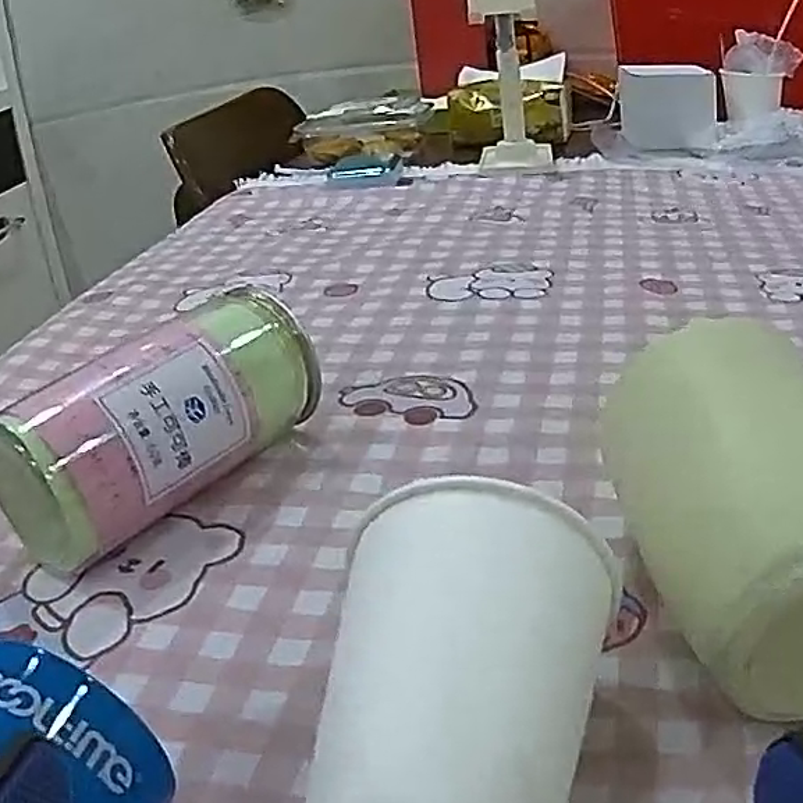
Which side edge of the image does the white paper cup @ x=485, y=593 fail to be nearer to than the pale green tumbler, left or right? Right
If this photo were rotated a quarter turn counterclockwise, would the pale green tumbler end up above or below the white paper cup? Above
